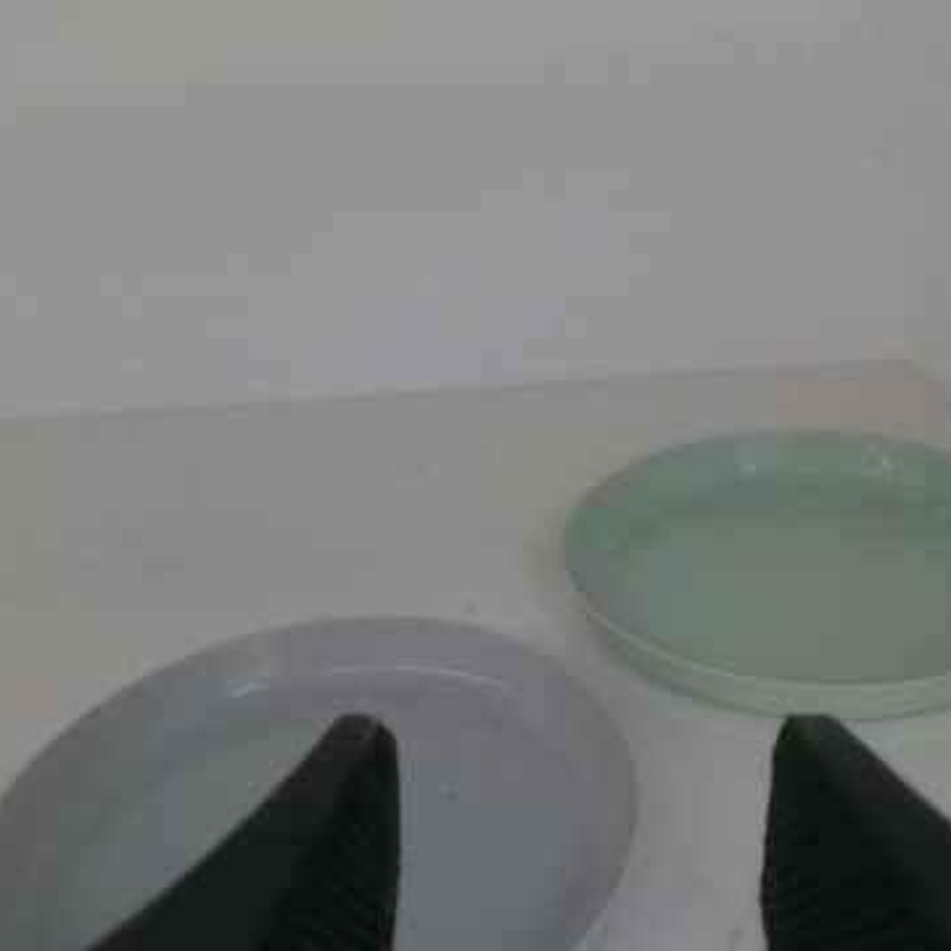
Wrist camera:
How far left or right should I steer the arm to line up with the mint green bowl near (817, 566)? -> 10.8 centimeters to the right
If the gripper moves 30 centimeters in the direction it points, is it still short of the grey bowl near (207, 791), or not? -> no
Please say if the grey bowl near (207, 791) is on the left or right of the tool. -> left
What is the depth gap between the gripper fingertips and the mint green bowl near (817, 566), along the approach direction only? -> 32.5 centimeters
